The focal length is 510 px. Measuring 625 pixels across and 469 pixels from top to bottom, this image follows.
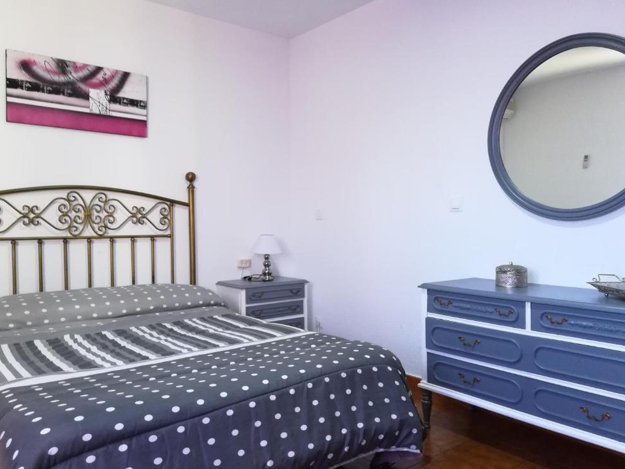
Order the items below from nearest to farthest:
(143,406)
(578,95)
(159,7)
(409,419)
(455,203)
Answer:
(143,406) → (409,419) → (578,95) → (455,203) → (159,7)

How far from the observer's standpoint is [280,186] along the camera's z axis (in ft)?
13.6

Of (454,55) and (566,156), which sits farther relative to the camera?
(454,55)

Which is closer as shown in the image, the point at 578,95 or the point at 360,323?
the point at 578,95

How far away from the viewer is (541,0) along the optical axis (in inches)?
99.2

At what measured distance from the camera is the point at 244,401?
1559mm

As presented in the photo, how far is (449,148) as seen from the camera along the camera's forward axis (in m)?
2.98

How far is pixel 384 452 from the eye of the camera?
198 centimetres

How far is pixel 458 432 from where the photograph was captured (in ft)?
8.21

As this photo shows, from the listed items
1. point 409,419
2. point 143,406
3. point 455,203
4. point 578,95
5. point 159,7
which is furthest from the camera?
point 159,7

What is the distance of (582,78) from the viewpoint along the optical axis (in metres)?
2.37

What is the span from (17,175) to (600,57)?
3.11m

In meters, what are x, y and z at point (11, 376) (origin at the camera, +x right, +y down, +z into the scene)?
(-1.03, 0.49, 1.73)

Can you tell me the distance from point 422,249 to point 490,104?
0.93 m

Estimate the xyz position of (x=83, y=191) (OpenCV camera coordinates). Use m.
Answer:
(-1.43, -0.27, 3.15)

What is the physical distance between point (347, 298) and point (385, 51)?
1728 millimetres

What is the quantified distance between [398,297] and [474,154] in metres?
1.02

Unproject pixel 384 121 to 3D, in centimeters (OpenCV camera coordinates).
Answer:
(48, -75, 338)

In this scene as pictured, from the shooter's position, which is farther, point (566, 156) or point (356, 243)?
point (356, 243)

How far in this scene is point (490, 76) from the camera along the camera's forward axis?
275 cm

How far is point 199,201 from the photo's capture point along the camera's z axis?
3.67 metres

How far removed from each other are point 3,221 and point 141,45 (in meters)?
1.44

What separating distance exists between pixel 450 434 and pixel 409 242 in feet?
3.87
